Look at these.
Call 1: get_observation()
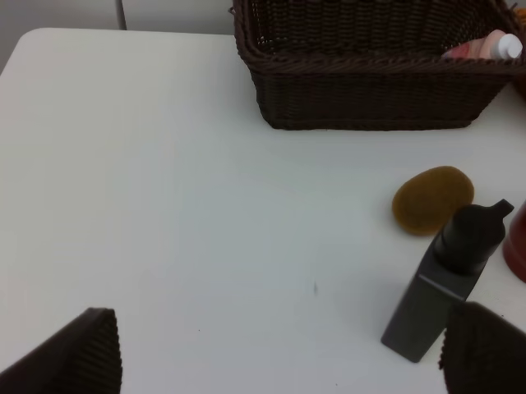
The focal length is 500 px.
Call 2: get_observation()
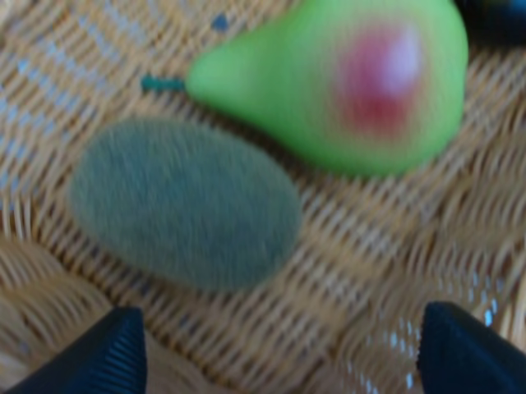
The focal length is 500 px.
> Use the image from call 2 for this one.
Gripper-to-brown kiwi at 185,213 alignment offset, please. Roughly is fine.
left by 27 mm / up by 15 mm
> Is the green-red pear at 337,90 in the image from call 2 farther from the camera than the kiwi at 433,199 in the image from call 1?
no
